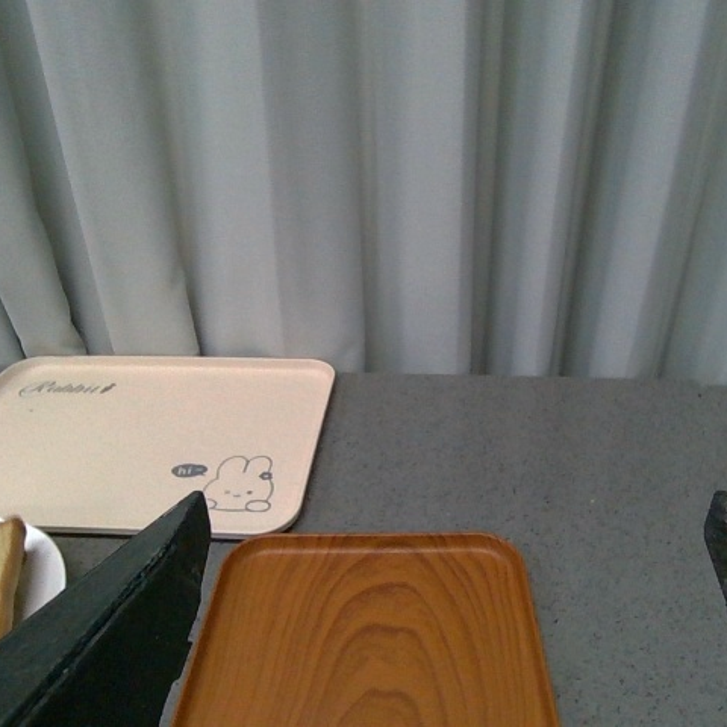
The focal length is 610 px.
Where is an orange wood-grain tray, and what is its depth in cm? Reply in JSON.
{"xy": [329, 629], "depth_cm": 39.7}
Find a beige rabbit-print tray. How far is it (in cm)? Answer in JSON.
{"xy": [73, 443], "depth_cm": 57.1}
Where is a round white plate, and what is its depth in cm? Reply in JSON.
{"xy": [43, 571], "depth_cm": 39.2}
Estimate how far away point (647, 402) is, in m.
0.638
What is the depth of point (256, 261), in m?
0.610
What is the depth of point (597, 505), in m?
0.497
